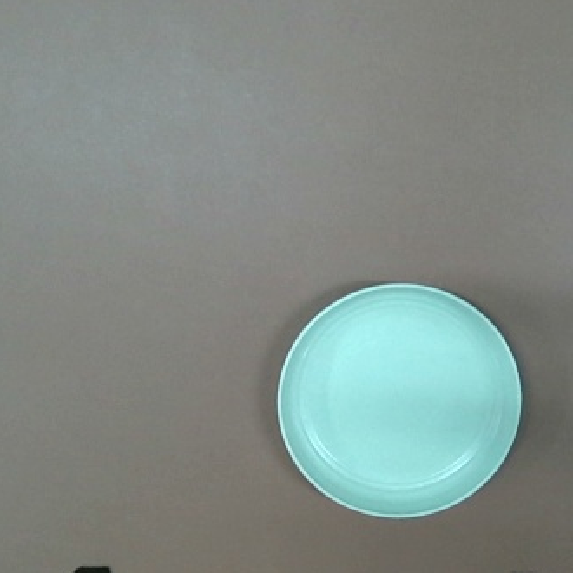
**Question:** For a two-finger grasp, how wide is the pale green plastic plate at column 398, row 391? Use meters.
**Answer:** 0.199 m

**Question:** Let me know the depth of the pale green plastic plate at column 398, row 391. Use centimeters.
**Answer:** 57.1 cm

